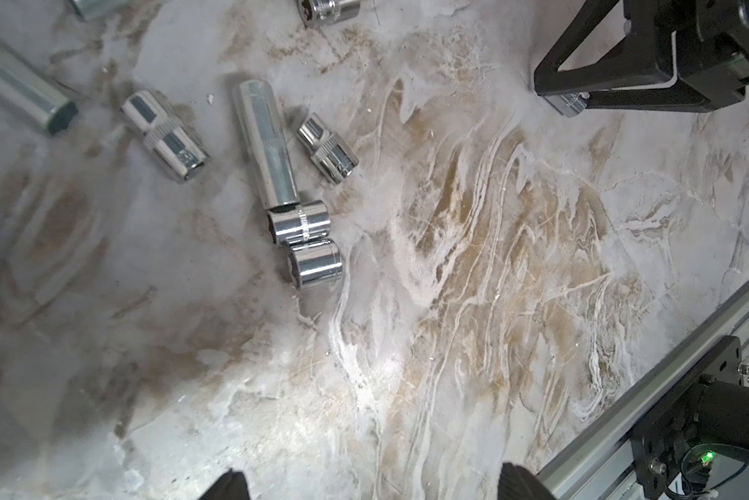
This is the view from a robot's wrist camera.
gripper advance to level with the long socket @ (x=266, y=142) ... 93mm
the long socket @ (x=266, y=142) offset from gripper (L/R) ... left 45mm
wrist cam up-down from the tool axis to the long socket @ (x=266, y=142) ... up 72mm
